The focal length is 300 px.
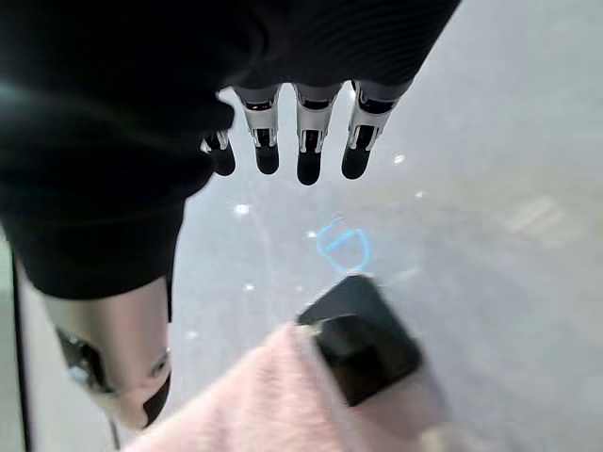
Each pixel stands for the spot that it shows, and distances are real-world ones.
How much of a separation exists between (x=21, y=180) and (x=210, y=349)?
269mm

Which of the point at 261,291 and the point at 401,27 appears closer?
the point at 401,27

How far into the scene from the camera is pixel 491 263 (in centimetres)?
18.0

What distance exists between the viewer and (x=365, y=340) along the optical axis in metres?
0.178

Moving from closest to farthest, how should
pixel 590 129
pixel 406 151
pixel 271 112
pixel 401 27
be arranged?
pixel 401 27, pixel 271 112, pixel 590 129, pixel 406 151

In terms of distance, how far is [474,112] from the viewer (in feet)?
0.667

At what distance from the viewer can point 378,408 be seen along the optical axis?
0.585 feet

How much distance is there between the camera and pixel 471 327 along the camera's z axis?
0.178 m

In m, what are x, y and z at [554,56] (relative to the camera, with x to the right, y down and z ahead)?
(0.167, -0.114, 0.183)

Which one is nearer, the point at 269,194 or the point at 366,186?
the point at 366,186

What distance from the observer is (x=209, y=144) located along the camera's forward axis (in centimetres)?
13.9

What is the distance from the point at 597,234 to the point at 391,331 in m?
0.120

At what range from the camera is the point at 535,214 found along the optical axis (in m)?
0.173

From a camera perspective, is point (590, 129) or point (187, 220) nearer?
point (590, 129)

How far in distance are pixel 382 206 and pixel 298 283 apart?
92mm

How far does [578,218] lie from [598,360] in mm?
73

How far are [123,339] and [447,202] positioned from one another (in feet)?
0.665

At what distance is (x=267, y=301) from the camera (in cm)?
26.3

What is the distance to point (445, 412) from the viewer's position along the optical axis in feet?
0.574

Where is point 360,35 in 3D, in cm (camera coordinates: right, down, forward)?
(1.8, -4.9, 7.2)

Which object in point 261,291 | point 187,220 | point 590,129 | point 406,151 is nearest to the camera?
point 590,129

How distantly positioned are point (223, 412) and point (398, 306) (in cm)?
13.1

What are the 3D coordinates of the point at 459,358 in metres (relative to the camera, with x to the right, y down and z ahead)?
(0.103, 0.071, 0.178)
